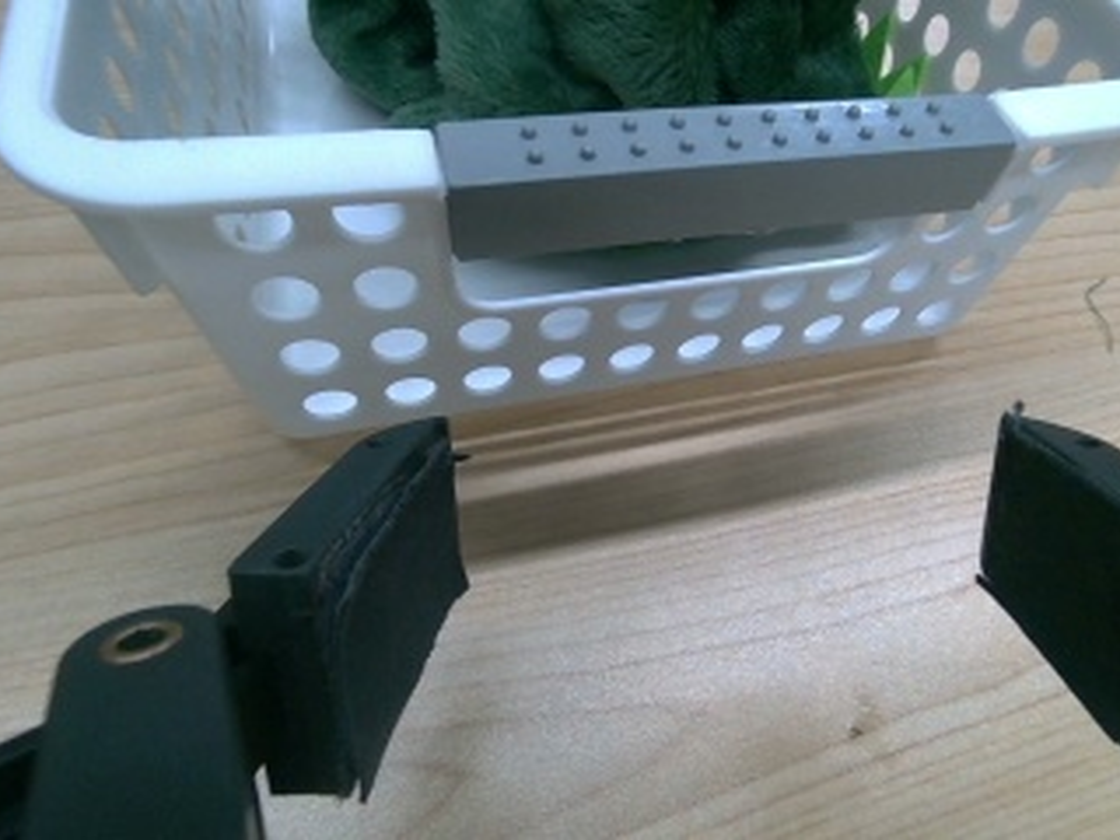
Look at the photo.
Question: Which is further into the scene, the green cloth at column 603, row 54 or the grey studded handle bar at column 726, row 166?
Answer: The green cloth.

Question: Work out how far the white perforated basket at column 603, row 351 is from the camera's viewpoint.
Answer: 145 mm.

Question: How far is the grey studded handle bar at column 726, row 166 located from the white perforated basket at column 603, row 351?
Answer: 56 mm.

